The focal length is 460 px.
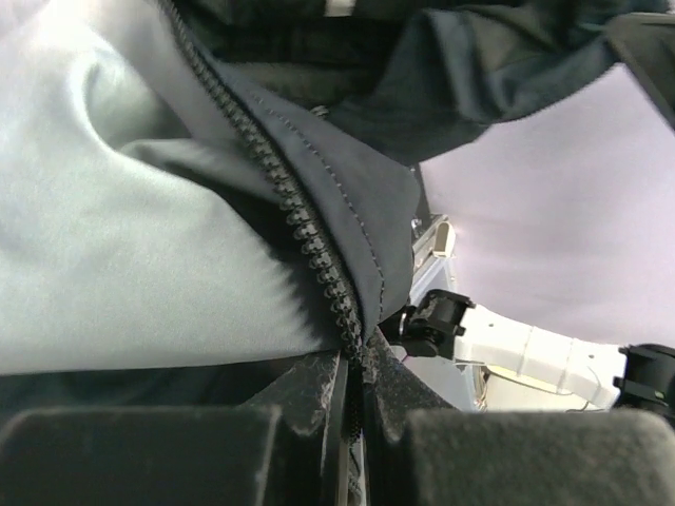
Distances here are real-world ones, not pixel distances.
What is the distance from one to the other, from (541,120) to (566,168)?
8.7 cm

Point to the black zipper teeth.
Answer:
(307, 227)

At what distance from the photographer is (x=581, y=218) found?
0.730 meters

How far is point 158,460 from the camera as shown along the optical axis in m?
0.031

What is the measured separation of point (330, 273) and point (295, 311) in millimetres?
18

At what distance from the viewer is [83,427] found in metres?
0.033

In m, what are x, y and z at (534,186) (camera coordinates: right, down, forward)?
(0.330, -0.112, 0.745)

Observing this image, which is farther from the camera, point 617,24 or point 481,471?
point 617,24

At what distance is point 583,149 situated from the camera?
67.2cm

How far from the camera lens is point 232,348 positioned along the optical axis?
0.114 metres

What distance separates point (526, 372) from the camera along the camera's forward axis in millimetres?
540

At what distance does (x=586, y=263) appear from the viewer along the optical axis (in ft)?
2.508

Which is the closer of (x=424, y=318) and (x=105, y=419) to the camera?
(x=105, y=419)

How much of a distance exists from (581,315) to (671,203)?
26.5cm

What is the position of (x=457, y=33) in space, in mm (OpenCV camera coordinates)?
(77, -142, 290)

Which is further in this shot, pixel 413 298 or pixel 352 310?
pixel 413 298

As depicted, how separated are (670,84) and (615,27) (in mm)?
50

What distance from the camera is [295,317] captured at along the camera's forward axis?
0.113 metres
